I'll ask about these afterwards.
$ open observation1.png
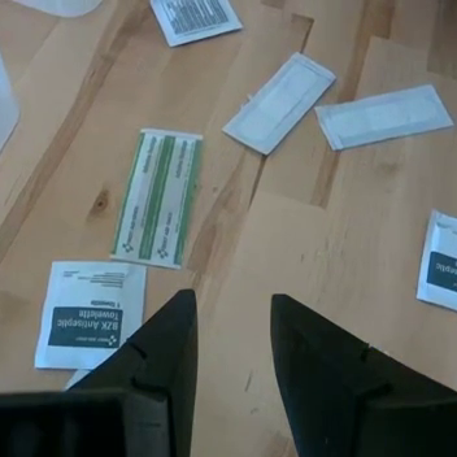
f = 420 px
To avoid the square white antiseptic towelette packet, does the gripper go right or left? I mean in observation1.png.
Right
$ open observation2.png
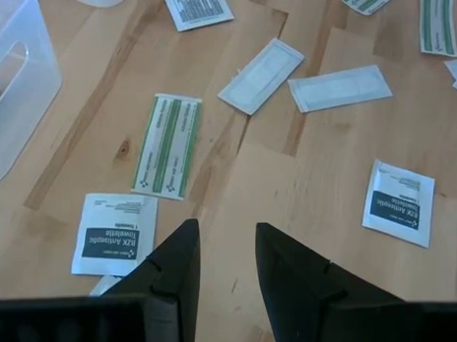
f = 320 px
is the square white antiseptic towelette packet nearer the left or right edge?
Right
